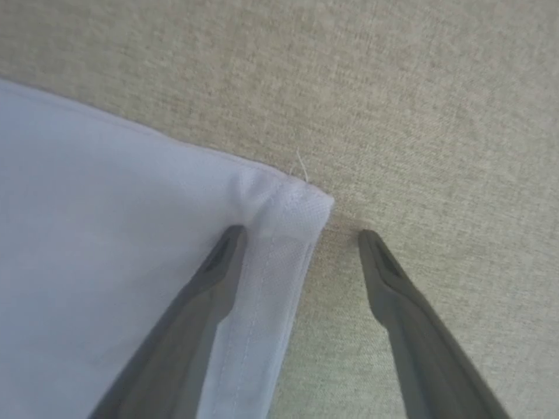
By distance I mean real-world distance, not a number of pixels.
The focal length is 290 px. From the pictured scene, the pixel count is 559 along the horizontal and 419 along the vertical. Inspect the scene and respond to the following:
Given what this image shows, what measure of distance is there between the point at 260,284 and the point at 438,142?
3.01 inches

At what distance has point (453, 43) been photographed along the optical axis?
0.089 meters

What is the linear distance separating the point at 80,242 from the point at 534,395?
20.8 cm

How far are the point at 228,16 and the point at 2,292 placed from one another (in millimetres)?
106

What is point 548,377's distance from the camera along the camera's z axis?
0.427 feet

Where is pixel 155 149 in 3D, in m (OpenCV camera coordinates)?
(-0.036, -0.018, 0.085)

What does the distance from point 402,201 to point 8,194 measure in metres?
0.119

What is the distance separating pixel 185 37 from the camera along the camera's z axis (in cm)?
8.1

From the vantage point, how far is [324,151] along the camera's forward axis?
9.1 cm

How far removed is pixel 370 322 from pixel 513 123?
8.6cm

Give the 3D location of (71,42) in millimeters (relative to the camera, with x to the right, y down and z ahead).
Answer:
(-56, -45, 77)

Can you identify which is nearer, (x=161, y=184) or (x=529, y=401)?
(x=161, y=184)

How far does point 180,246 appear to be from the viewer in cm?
9.2

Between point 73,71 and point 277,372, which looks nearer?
point 73,71

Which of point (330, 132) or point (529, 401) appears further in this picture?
point (529, 401)

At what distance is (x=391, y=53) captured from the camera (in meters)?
0.088

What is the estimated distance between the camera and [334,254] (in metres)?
0.097

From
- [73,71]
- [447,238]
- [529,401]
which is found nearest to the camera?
[73,71]

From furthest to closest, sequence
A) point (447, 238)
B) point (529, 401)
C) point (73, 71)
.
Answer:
point (529, 401), point (447, 238), point (73, 71)

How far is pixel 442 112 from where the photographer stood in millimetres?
92

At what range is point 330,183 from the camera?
93mm

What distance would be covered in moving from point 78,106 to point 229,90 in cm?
4.2

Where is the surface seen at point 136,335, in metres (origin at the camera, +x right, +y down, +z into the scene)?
(-0.046, 0.041, 0.095)
